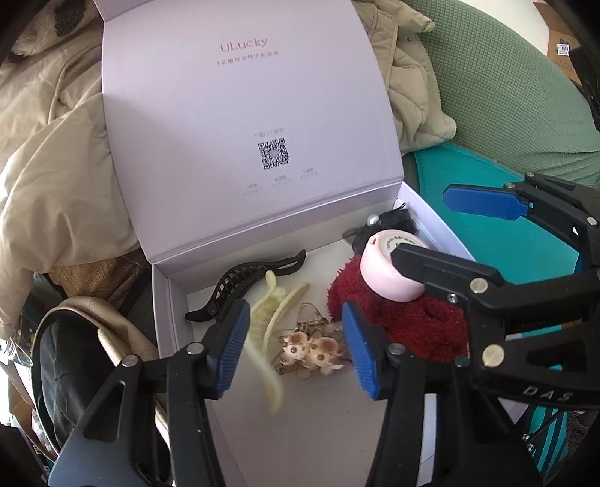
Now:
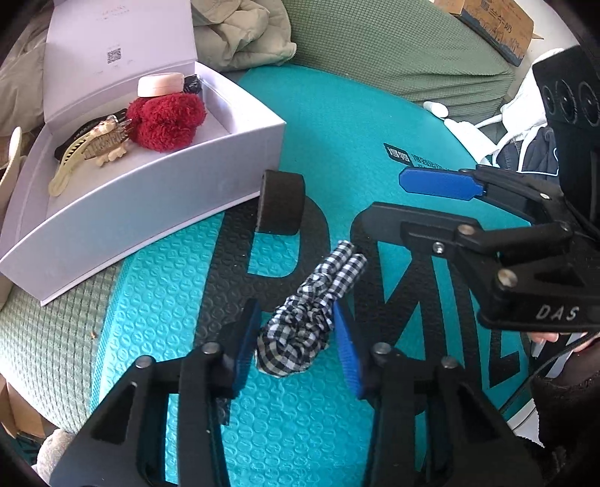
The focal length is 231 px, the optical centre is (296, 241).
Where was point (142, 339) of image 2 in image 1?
out of view
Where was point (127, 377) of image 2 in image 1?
on the gripper
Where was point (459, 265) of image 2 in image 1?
on the gripper
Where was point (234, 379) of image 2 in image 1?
on the gripper
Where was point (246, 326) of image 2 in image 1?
on the gripper
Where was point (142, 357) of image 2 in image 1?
on the gripper
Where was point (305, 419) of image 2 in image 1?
out of view
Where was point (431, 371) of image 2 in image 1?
on the gripper
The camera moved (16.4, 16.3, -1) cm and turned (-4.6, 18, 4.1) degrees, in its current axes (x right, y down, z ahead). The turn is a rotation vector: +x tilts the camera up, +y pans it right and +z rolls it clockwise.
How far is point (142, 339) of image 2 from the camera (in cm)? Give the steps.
Match in image 1: out of view, so can't triangulate
Depth by eye ≈ 10.3 cm
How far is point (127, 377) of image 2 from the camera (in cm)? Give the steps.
Match in image 1: it moves with the camera, so can't triangulate
Depth by eye ≈ 5.3 cm
